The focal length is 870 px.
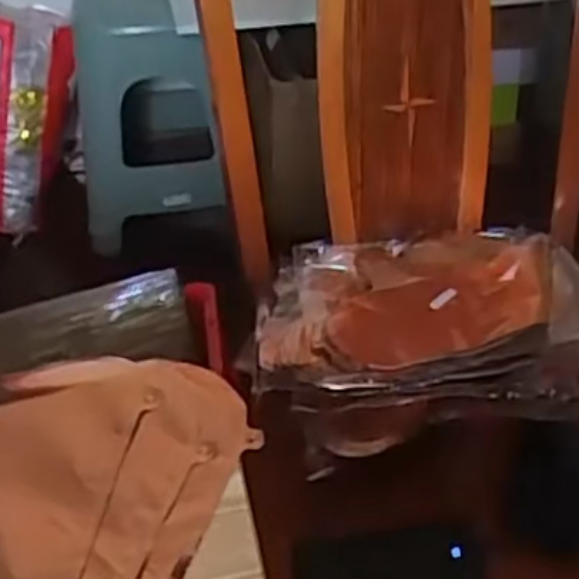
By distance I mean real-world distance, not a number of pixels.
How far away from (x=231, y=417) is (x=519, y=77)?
2.188 m

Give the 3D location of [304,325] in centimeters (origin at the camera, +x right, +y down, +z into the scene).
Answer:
(1.6, 3.7, 90.0)

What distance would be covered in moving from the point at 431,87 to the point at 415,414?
380 millimetres

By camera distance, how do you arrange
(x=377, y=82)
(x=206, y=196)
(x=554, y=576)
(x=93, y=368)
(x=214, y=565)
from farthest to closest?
1. (x=206, y=196)
2. (x=377, y=82)
3. (x=554, y=576)
4. (x=93, y=368)
5. (x=214, y=565)

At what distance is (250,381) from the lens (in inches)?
33.06

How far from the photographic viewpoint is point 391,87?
95.4 centimetres

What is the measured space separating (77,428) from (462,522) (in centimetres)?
48.4

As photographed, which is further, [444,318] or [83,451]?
[444,318]

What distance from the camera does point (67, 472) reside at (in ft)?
1.542

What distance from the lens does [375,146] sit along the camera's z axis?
98.2 centimetres

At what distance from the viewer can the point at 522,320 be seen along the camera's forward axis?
2.878 feet

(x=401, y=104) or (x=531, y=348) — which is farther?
(x=401, y=104)

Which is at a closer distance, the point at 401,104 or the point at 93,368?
the point at 93,368

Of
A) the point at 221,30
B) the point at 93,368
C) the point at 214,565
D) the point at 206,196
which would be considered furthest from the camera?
the point at 206,196

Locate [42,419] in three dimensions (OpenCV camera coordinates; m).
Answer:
(-0.136, 0.071, 0.505)

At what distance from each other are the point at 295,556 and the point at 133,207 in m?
1.371

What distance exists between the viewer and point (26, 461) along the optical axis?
480 mm

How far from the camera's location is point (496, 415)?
0.813 metres

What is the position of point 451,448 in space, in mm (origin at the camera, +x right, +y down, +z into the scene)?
(154, 150, 829)

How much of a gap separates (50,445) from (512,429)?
47.6 centimetres

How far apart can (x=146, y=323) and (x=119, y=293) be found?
4.5 centimetres

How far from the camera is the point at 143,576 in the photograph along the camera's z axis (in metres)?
0.415

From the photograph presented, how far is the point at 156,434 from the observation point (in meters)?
0.480
